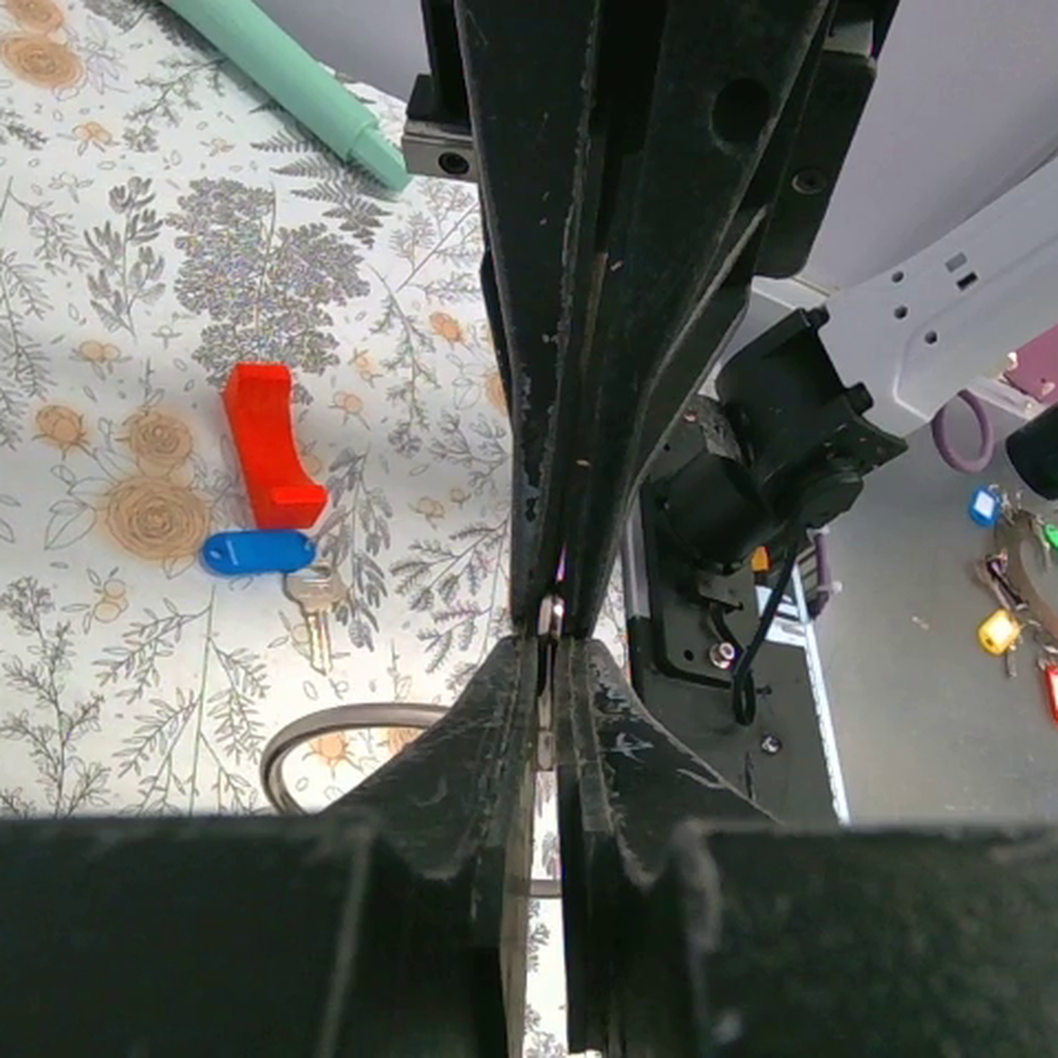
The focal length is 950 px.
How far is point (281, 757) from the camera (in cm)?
37.2
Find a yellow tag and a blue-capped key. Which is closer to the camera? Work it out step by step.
Yellow tag: pixel (997, 633), depth ≈ 66.6 cm
Blue-capped key: pixel (245, 552), depth ≈ 40.5 cm
Comparison: 40.5 < 66.6
Answer: blue-capped key
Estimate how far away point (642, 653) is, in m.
0.497
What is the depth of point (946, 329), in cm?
41.4
